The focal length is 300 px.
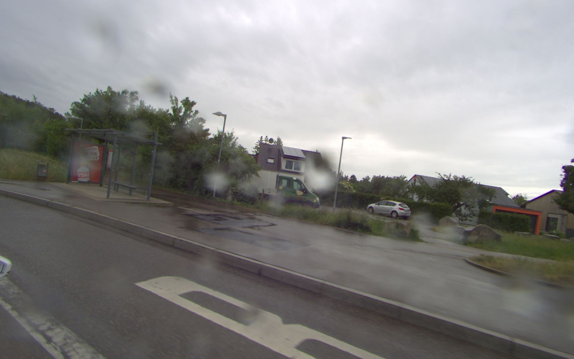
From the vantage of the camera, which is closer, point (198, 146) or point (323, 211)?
point (323, 211)

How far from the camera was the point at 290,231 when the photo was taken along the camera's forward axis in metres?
8.79

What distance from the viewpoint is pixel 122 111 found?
32.5 metres

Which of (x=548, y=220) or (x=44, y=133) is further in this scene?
(x=548, y=220)

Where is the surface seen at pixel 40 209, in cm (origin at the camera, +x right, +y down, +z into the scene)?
(-660, 56, 785)

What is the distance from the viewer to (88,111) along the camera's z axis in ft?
96.2

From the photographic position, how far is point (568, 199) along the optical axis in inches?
697

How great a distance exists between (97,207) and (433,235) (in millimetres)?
14753

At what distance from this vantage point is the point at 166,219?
26.1 feet

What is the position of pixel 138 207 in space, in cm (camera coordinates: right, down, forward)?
(-500, 64, 988)

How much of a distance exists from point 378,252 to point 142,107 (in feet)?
149

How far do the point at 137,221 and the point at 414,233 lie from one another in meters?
9.24

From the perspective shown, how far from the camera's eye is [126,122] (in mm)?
32233

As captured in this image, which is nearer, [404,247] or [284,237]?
[284,237]

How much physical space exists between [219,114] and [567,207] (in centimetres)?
2086

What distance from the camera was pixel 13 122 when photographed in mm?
38991

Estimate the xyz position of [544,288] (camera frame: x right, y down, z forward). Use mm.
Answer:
(4732, 1788, 5450)

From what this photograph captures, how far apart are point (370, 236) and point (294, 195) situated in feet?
35.9

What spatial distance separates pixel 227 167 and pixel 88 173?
7.00m

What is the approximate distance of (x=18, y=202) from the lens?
8.34 meters

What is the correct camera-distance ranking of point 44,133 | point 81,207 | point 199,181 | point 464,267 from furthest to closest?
point 44,133 > point 199,181 > point 81,207 > point 464,267

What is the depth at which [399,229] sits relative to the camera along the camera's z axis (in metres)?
10.9

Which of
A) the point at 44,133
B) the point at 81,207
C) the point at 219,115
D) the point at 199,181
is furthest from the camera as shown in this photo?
the point at 44,133
